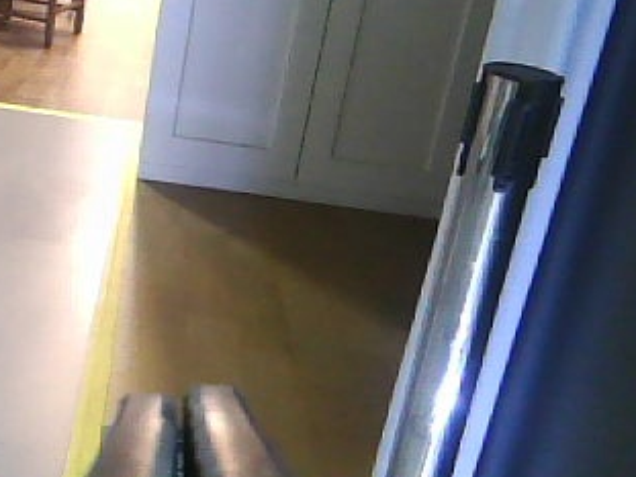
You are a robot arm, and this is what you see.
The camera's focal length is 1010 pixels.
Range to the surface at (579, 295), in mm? The depth is 1116 millimeters.
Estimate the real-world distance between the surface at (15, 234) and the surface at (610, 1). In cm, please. About 173.6 centimeters.
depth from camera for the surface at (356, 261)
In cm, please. Roughly 267.7 centimeters.
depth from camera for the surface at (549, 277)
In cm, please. Around 114.9 centimeters.
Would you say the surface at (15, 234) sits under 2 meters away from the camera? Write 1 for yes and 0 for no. 0
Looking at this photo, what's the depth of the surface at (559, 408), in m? Looks like 1.134 meters.
